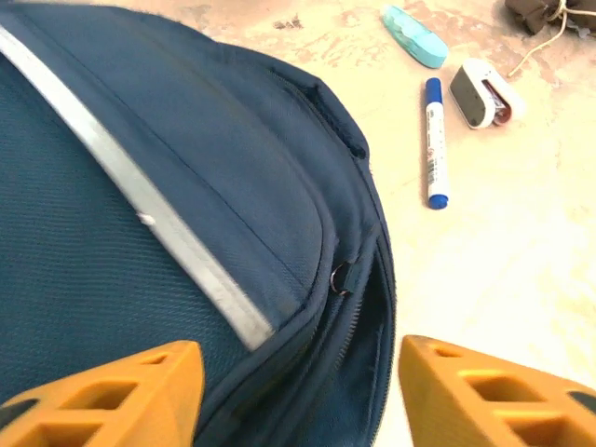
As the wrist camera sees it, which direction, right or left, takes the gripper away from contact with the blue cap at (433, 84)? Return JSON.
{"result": "left"}
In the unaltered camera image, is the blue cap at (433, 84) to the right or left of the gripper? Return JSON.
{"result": "right"}
